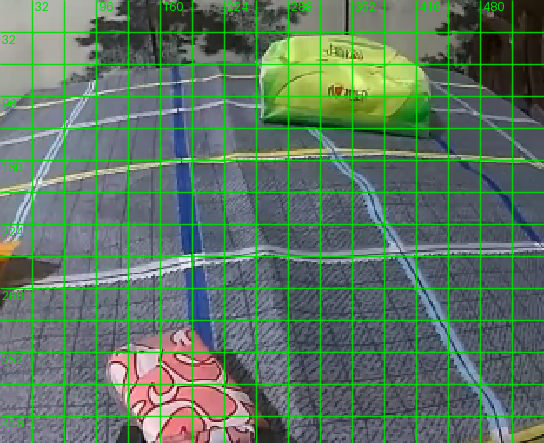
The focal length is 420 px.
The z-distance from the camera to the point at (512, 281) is 0.197 meters.
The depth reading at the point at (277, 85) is 0.319 meters.
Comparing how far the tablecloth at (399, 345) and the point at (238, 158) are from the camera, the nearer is the tablecloth at (399, 345).
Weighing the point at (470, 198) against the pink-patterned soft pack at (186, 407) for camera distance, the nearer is the pink-patterned soft pack at (186, 407).
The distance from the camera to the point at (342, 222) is 0.226 meters.
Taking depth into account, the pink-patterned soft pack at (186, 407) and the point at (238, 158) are 0.204 meters apart.
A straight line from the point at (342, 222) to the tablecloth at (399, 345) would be 0.083 meters long.
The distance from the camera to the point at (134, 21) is 0.902 meters.
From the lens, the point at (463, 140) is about 0.345 meters away.
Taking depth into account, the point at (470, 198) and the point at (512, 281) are 0.079 meters apart.
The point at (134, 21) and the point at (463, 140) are 0.837 meters apart.
